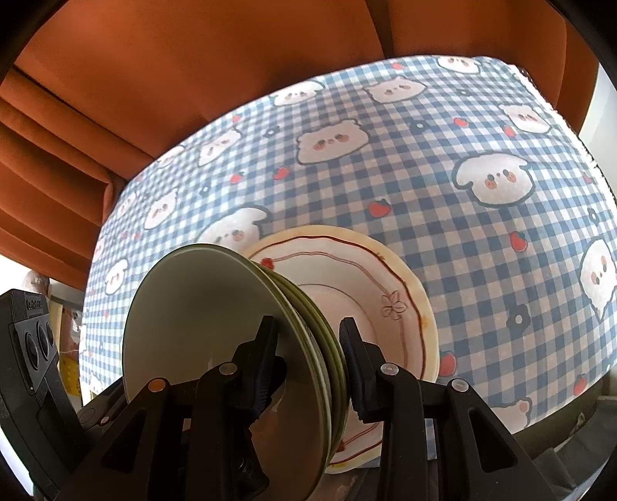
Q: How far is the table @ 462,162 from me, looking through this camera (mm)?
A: 216 mm
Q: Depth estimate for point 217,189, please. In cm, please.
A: 34.1 cm
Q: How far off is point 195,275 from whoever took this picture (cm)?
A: 11.4 cm
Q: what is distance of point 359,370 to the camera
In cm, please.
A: 8.0 cm
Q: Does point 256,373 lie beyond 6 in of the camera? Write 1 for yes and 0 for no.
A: 0
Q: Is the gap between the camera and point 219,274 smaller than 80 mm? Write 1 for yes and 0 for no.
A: 0
